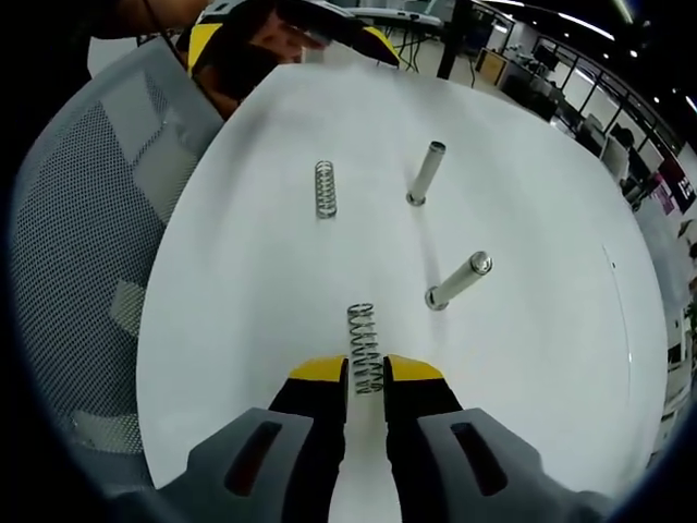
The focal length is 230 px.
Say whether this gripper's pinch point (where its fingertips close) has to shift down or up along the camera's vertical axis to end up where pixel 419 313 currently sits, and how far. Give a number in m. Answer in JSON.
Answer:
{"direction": "up", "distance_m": 0.026}

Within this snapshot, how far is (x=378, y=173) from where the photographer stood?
19.7cm

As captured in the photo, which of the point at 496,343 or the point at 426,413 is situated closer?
the point at 426,413

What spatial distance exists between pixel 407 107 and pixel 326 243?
0.857 ft

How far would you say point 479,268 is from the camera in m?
0.096

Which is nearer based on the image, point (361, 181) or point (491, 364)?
point (491, 364)

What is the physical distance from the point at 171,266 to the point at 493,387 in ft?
0.815

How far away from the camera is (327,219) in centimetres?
16.7

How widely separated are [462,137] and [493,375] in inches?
11.02

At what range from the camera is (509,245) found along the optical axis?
176mm

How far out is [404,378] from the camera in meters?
0.083

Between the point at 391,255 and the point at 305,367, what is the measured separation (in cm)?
9.5

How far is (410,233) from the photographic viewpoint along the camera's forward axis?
169 mm

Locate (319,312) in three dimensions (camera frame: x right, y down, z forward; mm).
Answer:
(-23, 33, 134)

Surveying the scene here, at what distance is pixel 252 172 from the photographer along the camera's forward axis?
0.185 meters

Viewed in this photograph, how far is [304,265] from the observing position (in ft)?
0.484

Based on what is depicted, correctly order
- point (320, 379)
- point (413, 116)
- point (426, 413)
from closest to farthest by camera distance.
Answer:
point (426, 413) → point (320, 379) → point (413, 116)

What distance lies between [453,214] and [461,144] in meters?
0.132

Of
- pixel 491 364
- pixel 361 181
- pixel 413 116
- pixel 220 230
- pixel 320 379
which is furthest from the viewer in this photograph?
pixel 413 116

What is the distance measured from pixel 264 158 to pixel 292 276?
0.129 meters

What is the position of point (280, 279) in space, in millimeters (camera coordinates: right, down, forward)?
(-49, 14, 141)

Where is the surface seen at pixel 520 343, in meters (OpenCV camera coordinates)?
(0.123, 0.066, 0.134)

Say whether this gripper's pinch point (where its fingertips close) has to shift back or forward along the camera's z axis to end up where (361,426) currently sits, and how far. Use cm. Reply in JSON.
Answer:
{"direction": "back", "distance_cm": 2.2}

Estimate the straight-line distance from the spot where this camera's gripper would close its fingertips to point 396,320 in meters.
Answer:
0.032

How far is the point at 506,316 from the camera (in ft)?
0.471

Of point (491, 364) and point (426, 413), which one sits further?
point (491, 364)

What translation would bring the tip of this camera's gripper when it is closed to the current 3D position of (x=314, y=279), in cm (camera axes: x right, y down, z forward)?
(-3.1, -4.8, 1.8)
